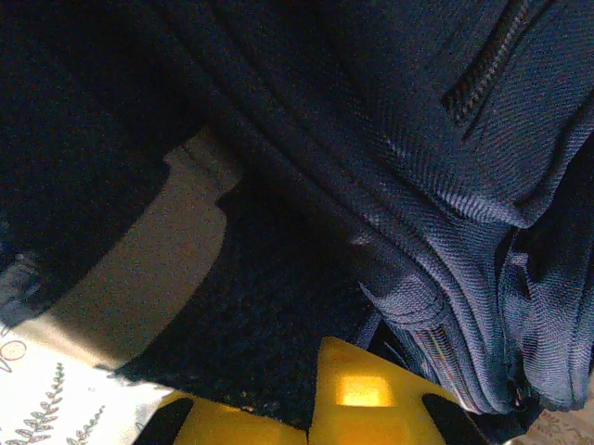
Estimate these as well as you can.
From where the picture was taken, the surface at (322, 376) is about 7.1 centimeters away.
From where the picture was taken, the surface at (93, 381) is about 14.2 centimeters away.
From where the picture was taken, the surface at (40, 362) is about 12.9 centimeters away.
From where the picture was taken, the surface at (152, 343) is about 6.5 centimeters away.
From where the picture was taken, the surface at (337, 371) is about 7.3 centimeters away.
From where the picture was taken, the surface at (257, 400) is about 6.8 centimeters away.
